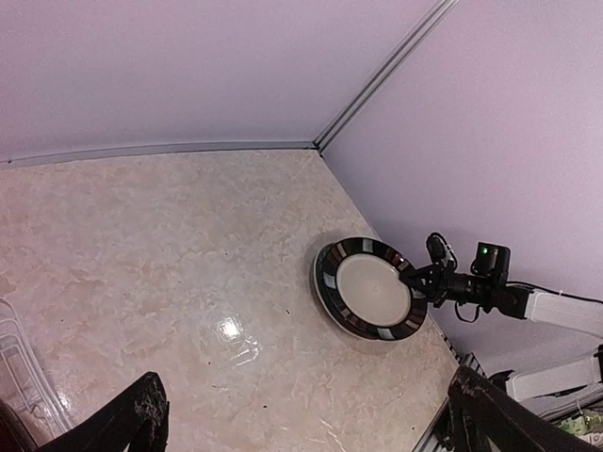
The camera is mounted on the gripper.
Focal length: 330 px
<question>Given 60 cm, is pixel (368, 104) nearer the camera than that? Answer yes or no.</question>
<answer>No</answer>
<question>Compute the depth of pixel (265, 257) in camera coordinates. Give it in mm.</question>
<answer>574 mm</answer>
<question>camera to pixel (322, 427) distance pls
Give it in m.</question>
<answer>0.435 m</answer>
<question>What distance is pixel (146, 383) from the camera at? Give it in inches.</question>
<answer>3.3 in</answer>
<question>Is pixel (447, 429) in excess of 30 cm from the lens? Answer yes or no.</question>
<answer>Yes</answer>
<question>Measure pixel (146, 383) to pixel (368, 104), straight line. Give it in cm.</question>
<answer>88.8 cm</answer>
